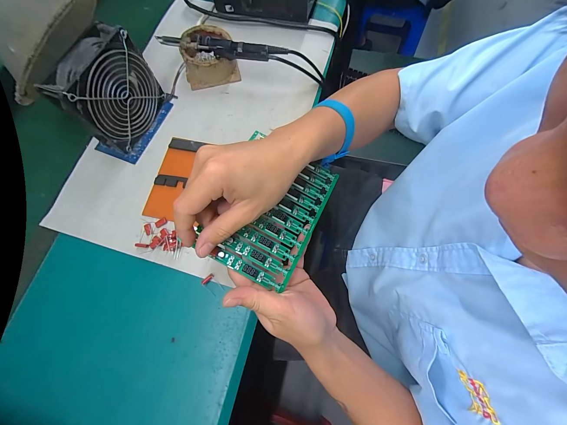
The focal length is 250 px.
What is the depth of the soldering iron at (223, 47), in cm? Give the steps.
Edges: (155, 37), (272, 56)
Physical span parallel to the image plane ≈ 18.1 cm
Span in pixels = √((272 - 155)² + (56 - 37)²) = 119 px
Distance = focal length · physical span / span in pixels = 250 · 18.1 / 119 = 38.0 cm
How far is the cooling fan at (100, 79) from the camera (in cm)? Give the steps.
Edges: (70, 49), (151, 125)
Physical span parallel to the image plane ≈ 15.5 cm
Span in pixels = √((151 - 70)² + (125 - 49)²) = 111 px
Distance = focal length · physical span / span in pixels = 250 · 15.5 / 111 = 34.9 cm
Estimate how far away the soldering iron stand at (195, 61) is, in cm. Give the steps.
Edges: (200, 24), (216, 86)
Physical span parallel to the image plane ≈ 10.7 cm
Span in pixels = √((216 - 200)² + (86 - 24)²) = 64 px
Distance = focal length · physical span / span in pixels = 250 · 10.7 / 64 = 41.8 cm
